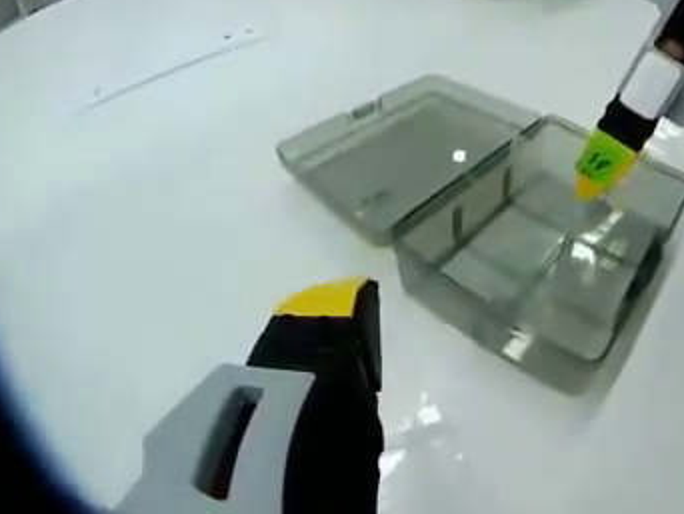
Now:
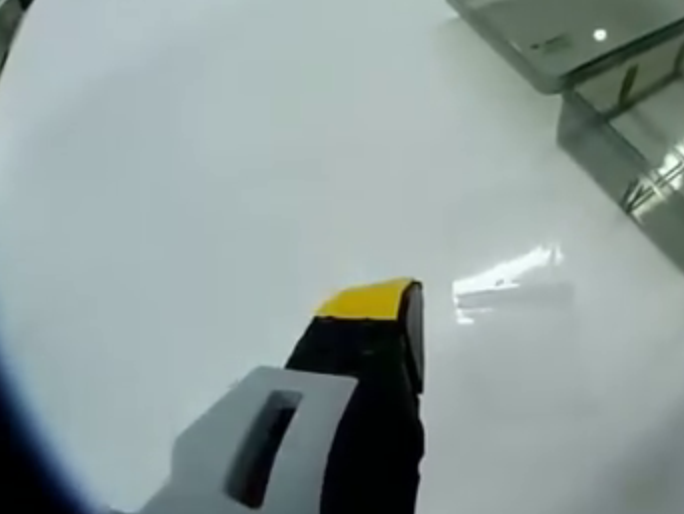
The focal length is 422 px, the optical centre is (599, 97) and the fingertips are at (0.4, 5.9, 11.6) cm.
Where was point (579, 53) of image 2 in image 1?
[403, 202]
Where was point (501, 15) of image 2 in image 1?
[330, 173]
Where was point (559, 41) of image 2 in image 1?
[383, 194]
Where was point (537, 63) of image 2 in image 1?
[366, 219]
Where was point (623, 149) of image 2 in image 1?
[458, 292]
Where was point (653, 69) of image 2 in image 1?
[480, 202]
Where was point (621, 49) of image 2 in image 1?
[442, 190]
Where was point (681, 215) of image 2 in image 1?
[533, 336]
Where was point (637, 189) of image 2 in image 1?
[484, 324]
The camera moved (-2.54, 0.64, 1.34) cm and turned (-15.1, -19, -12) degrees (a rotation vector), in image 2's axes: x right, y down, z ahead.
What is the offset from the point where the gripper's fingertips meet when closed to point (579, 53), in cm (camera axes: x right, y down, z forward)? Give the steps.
Match in image 1: (403, 202)
Lens distortion: too large to triangulate
Estimated depth ~ 23.3 cm
Right of the camera = (x - centre x) * depth / focal length = (579 - 599) * 23.3 / 422 = -1.1 cm
Down from the camera = (y - centre y) * depth / focal length = (53 - 97) * 23.3 / 422 = -2.4 cm
From the fingertips = (right, down, depth) - fingertips = (-1.1, -2.4, 23.3) - (0.4, 5.9, 11.6) = (-1.5, -8.3, 11.7) cm
Between the fingers? no
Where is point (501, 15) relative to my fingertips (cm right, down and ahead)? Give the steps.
Match in image 1: (330, 173)
Lens distortion: too large to triangulate
Estimated depth ~ 24.6 cm
Right of the camera ~ -5.9 cm
Down from the camera ~ -5.0 cm
From the fingertips = (right, down, depth) - fingertips = (-5.9, -5.0, 24.6) - (0.4, 5.9, 11.6) = (-6.3, -10.9, 13.0) cm
Between the fingers? no
